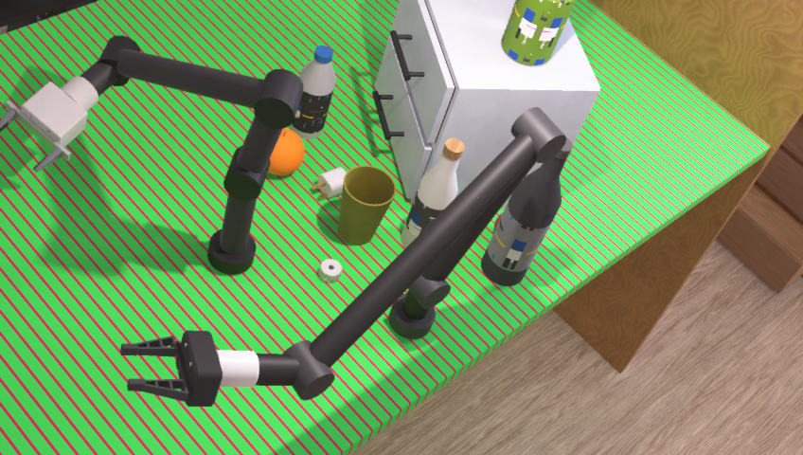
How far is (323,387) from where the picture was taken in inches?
57.95

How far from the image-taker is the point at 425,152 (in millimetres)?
1857

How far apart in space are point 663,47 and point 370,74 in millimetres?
648

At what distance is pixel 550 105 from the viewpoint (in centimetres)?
180.9

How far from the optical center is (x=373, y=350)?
1.742m

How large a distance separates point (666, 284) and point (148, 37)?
1.305 metres

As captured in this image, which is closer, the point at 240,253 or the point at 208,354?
the point at 208,354

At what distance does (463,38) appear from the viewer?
5.945ft

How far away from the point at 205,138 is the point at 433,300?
1.690 ft

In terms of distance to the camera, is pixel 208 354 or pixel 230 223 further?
pixel 230 223

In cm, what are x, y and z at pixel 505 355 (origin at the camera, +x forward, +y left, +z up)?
(284.3, -25.7, -31.8)

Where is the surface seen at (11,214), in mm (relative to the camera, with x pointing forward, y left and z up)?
(1746, 593, 19)

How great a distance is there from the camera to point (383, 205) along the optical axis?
1784mm

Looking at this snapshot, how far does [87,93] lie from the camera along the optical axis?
1.737 metres

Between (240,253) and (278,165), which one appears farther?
(278,165)

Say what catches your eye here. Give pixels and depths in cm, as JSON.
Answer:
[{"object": "cup", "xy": [359, 214], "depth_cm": 179.7}, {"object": "charger", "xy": [330, 183], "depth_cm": 189.6}]

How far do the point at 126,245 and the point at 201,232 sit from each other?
11.9 cm

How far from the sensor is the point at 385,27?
7.354ft
